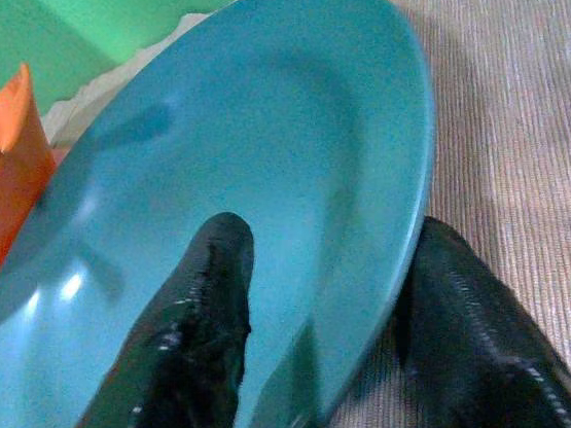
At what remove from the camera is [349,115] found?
130 mm

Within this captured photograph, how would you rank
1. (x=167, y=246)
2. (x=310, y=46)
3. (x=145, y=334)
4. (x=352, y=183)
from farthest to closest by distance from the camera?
(x=167, y=246), (x=310, y=46), (x=352, y=183), (x=145, y=334)

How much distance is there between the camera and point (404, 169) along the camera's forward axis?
9.1 cm

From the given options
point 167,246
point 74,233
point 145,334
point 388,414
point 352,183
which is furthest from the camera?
point 74,233

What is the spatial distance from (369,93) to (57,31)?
13.63 inches

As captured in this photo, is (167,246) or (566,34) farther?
(167,246)

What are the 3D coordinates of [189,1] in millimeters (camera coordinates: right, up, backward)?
(-72, 159, -308)

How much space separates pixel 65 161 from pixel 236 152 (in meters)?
0.129

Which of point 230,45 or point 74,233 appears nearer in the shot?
point 230,45

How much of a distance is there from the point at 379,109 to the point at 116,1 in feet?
0.961

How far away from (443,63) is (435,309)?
109 mm

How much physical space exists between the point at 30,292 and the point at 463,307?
0.229 m

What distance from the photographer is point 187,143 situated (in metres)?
0.215

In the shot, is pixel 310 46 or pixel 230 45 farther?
pixel 230 45

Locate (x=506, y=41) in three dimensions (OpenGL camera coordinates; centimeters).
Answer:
(7.4, 5.8, -13.6)

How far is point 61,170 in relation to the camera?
9.67 inches

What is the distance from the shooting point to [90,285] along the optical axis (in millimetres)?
215

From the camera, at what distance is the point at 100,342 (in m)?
0.188

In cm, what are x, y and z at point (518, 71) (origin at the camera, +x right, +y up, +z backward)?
(7.3, 4.5, -12.8)

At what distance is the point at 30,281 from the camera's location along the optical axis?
0.740ft

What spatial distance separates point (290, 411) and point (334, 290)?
25 millimetres

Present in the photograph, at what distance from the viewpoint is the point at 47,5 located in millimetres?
337

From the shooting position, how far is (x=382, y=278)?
77 mm
